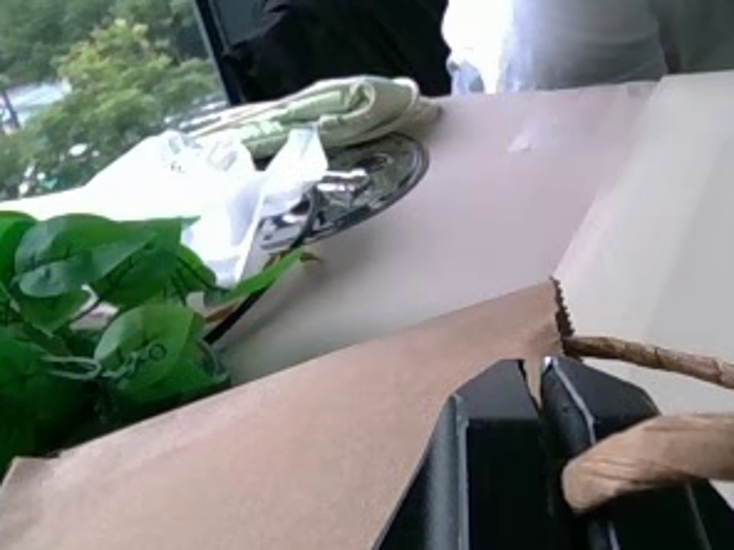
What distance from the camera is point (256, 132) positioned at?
2.241 feet

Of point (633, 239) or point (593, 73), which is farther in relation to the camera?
point (593, 73)

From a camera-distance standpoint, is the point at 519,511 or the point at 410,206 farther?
the point at 410,206

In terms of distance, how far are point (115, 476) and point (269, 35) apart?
2.123 ft

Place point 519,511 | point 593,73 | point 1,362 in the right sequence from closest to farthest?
1. point 519,511
2. point 1,362
3. point 593,73

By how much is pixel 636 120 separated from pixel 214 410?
52.0 centimetres

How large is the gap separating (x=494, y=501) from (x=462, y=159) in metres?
0.635

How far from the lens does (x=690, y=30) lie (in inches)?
33.22

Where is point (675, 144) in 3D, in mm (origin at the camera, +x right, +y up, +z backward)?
(191, 80, -596)

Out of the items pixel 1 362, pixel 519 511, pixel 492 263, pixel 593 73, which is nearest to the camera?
pixel 519 511

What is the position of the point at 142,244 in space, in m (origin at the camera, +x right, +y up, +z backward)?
(-0.099, 0.013, -0.449)

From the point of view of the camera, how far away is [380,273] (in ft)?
1.804

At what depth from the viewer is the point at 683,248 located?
1.538 ft

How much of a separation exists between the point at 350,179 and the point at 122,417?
12.64 inches

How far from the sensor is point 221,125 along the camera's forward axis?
2.288 feet

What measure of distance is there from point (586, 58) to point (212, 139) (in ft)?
1.074

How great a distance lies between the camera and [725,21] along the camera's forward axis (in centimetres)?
85.5

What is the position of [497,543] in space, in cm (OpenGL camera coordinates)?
(0.8, -1.8, -6.2)

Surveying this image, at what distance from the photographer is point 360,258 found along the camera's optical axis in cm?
57.8

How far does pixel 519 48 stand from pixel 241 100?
0.240 metres

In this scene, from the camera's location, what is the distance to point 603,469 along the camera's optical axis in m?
0.066

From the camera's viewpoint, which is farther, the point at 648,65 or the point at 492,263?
the point at 648,65

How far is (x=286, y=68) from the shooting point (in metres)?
0.814
